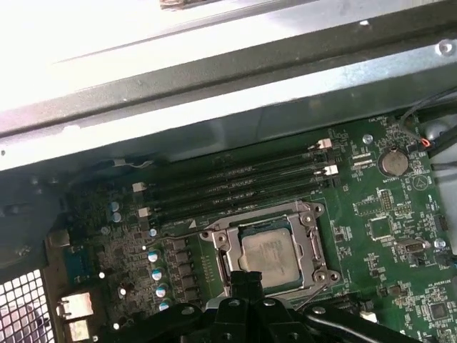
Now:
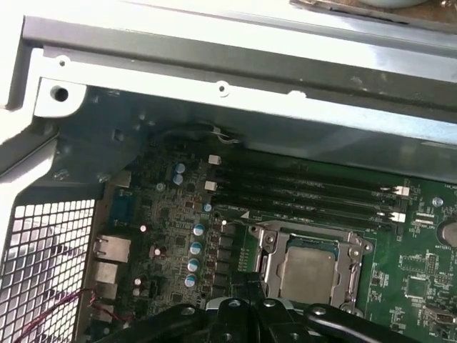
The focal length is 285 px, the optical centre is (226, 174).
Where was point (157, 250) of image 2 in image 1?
[122, 290]
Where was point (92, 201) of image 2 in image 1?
[35, 271]
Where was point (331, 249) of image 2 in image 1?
[283, 225]
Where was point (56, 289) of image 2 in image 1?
out of view
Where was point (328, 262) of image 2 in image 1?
[285, 238]
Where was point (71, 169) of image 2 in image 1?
out of view
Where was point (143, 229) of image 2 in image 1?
[102, 276]
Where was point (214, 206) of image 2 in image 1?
[161, 228]
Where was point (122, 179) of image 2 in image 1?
[61, 239]
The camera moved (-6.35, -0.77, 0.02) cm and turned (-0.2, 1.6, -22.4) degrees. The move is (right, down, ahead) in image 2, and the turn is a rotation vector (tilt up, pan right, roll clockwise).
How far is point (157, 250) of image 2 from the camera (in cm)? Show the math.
Match in image 1: (122, 290)
Lens distortion: small
Without the rotation = (122, 290) rotated by (0.2, -1.6, 22.4) degrees = (76, 240)
Shift in x = 76 - 157 = -81 px
Pixels from centre = 76 - 226 = -150 px
Depth = (focal length × move right - pixels from centre × move ahead) / shift = (285 × (-6.35) - (-150) × 0.02) / (-81) = (-1809.75 - (-3)) / (-81) = -1806.75 / (-81) = 22.3 cm
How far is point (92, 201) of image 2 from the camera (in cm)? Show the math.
Match in image 1: (35, 271)
Lens distortion: small
Without the rotation = (35, 271) rotated by (0.2, -1.6, 22.4) degrees = (1, 189)
Shift in x = 1 - 92 = -91 px
Pixels from centre = 1 - 226 = -225 px
Depth = (focal length × move right - pixels from centre × move ahead) / shift = (285 × (-6.35) - (-225) × 0.02) / (-91) = (-1809.75 - (-4.5)) / (-91) = -1805.25 / (-91) = 19.8 cm
